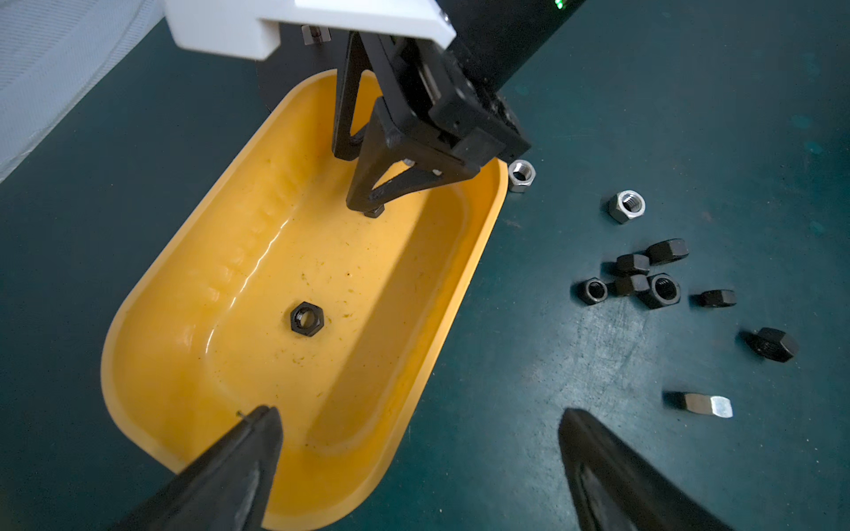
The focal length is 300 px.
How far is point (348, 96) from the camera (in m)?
0.170
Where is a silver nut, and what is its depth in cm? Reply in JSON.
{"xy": [627, 205], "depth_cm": 26.0}
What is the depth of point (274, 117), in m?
0.203
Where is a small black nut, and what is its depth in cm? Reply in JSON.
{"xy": [662, 295], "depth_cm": 23.5}
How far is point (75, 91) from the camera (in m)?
0.273
